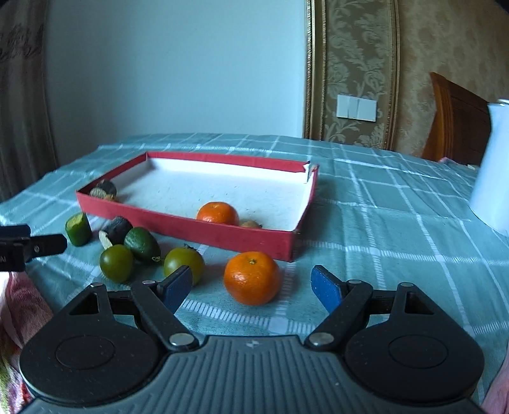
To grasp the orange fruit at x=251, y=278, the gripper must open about 4.2 cm.
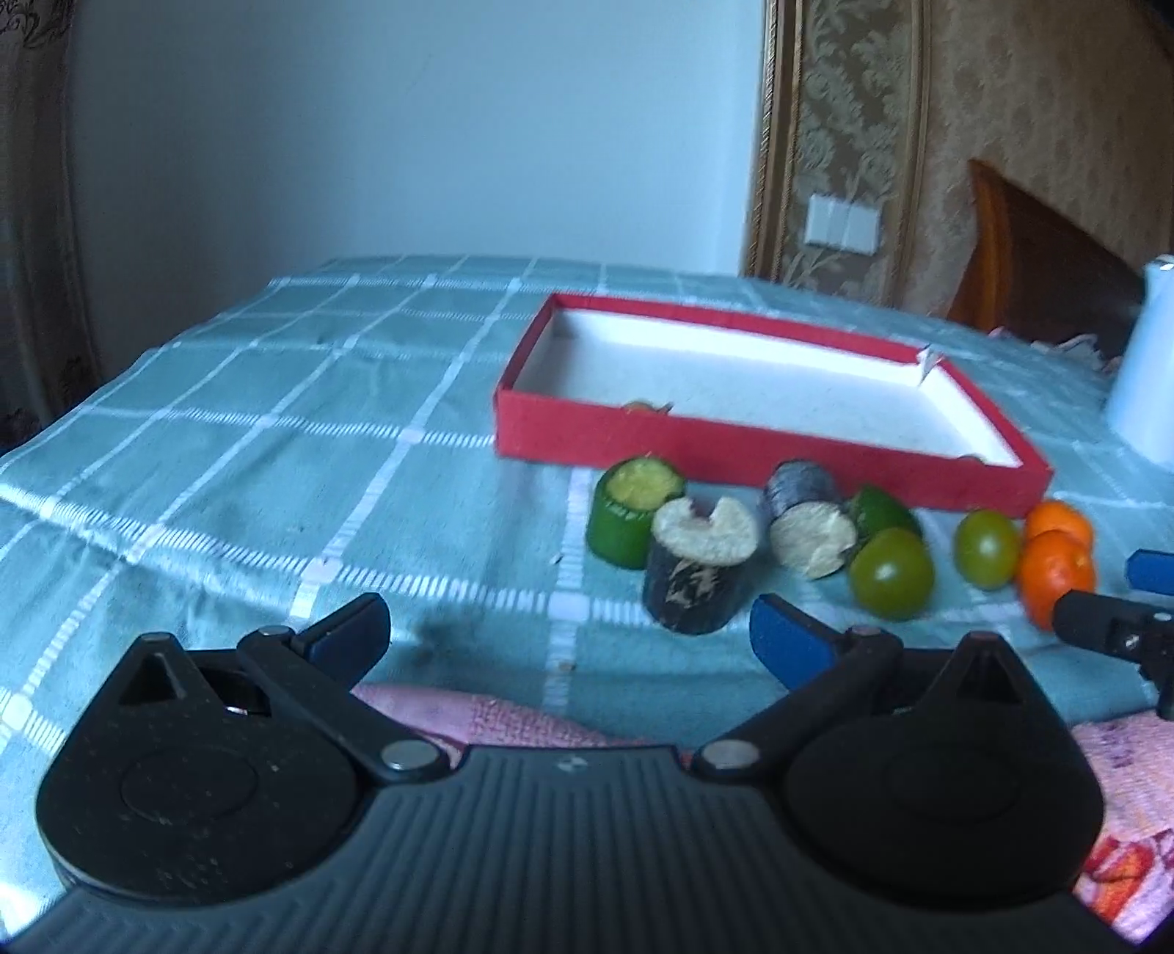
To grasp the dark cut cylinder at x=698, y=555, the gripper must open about 3.1 cm.
